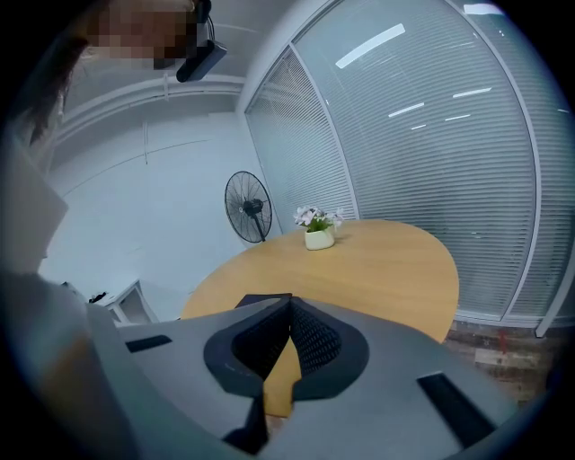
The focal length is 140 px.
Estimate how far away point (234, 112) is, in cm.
159.9
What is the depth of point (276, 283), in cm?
39.8
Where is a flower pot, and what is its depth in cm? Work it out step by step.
Pixel: (316, 240)
Endpoints: (306, 242), (333, 237)
Size in the image = √((333 - 306)² + (242 - 237)²) = 27 px
Physical size ≈ 11.5 cm
Depth = focal length · physical size / size in the image = 140 · 11.5 / 27 = 59.6 cm
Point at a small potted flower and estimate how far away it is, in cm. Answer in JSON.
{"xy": [320, 223], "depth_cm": 50.8}
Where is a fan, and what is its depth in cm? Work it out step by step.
Pixel: (248, 207)
Endpoints: (227, 210), (270, 203)
Size in the image = √((270 - 227)² + (210 - 203)²) = 44 px
Physical size ≈ 47.2 cm
Depth = focal length · physical size / size in the image = 140 · 47.2 / 44 = 150.2 cm
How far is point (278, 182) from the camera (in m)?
1.481
